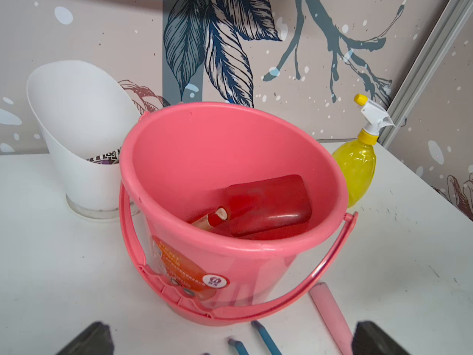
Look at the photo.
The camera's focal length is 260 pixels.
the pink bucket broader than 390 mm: nope
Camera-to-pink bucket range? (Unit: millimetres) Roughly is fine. 320
